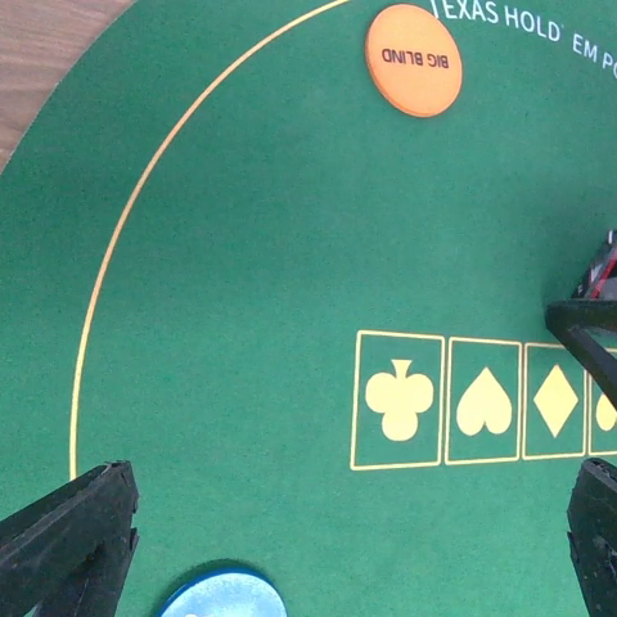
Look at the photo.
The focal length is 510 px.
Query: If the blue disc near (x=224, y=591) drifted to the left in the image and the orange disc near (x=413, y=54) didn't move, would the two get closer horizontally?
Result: no
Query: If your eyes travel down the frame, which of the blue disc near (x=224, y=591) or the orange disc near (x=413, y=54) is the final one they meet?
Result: the blue disc
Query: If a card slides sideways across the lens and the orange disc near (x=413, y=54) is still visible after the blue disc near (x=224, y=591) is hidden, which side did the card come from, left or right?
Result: left
